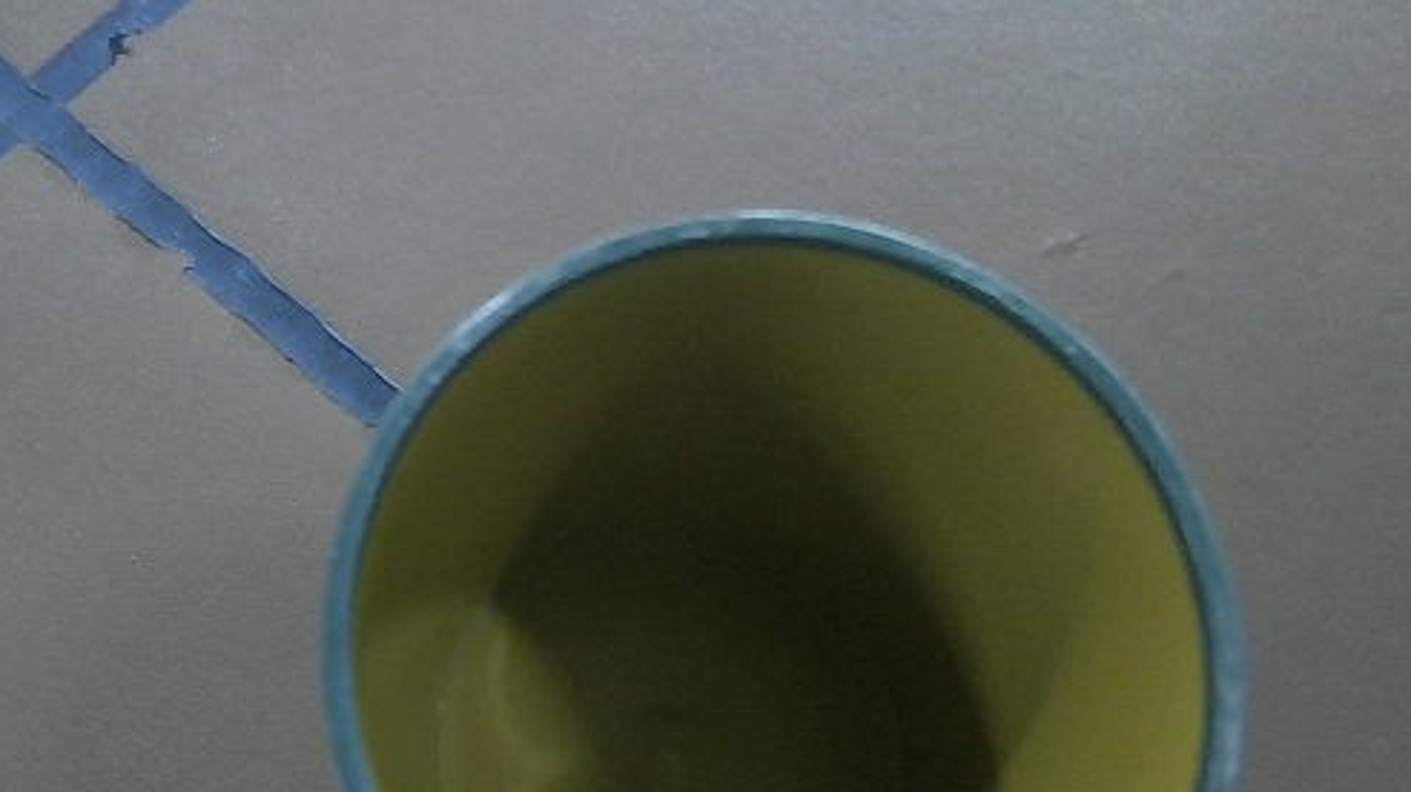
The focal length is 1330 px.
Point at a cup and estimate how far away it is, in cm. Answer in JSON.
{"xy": [790, 693], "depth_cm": 20.9}
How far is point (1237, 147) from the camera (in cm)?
25.4
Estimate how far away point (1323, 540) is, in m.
0.23
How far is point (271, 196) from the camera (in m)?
0.24
